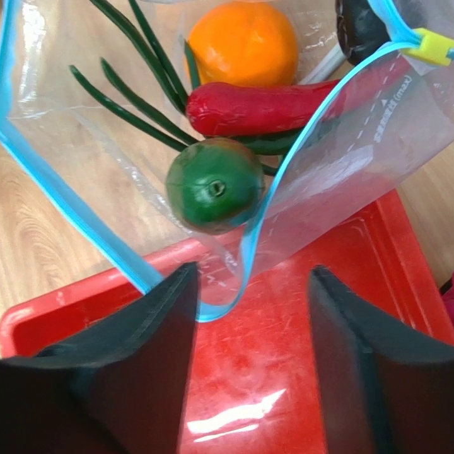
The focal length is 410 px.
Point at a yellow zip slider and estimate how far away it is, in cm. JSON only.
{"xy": [434, 45], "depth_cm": 12.7}
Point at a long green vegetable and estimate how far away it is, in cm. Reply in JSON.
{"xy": [268, 145], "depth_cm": 25.2}
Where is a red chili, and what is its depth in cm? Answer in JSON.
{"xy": [262, 105], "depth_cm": 24.1}
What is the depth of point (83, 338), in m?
0.083
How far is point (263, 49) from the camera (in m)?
0.282
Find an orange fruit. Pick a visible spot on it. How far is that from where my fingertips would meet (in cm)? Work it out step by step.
Where the fingertips would meet: at (250, 272), depth ≈ 14.9 cm
Orange fruit: at (242, 42), depth ≈ 28.2 cm
Ahead = object depth − fingertip depth = 28.2 − 14.9 = 13.3 cm
Right of the fingertips ≈ -0.6 cm
Down from the fingertips ≈ -14.4 cm
Total distance = √(ahead² + right² + down²) = √(13.3² + (-0.6)² + (-14.4)²) = 19.6 cm
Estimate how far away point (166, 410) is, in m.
0.100
